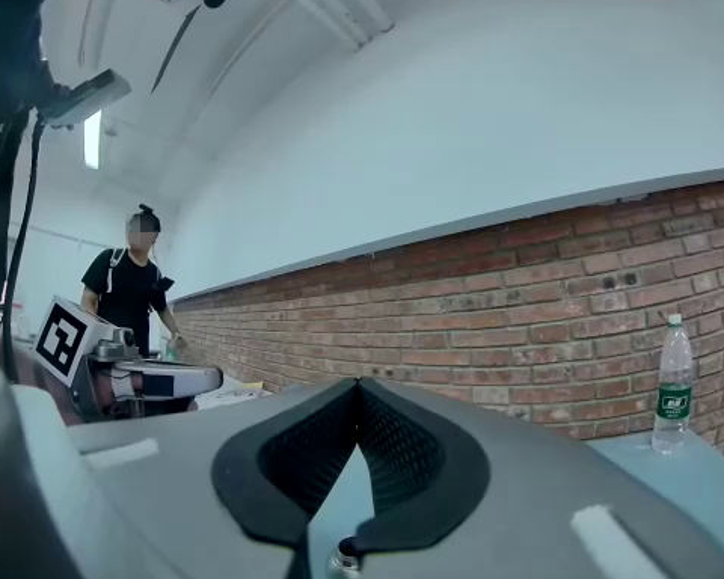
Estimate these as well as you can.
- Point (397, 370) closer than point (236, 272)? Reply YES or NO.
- YES
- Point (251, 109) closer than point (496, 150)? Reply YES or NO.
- NO
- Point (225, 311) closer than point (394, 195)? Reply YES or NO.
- NO
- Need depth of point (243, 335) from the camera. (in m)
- 1.41 metres
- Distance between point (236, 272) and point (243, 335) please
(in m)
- 0.42 metres
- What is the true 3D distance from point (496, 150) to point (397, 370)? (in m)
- 0.75 metres
